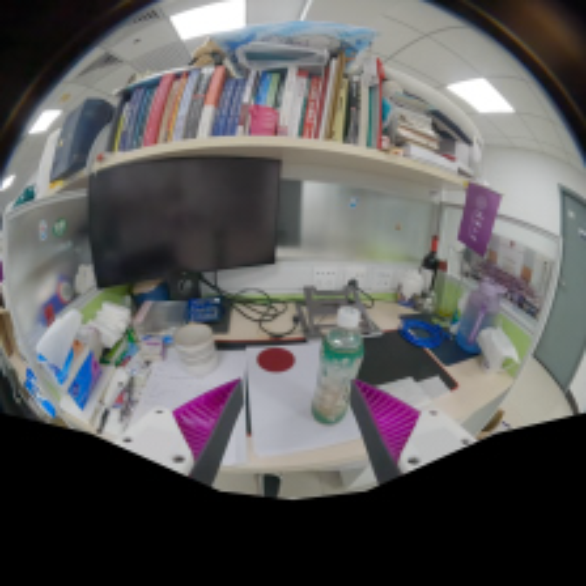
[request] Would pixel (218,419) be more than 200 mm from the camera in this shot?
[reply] Nope
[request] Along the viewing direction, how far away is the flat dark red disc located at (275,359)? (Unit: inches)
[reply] 20.4 in
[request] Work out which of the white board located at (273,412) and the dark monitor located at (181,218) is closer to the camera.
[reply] The white board
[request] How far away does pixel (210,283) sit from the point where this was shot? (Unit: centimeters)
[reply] 70.9 cm
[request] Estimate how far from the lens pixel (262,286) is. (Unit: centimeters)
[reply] 77.6 cm
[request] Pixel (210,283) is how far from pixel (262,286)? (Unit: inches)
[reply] 7.0 in
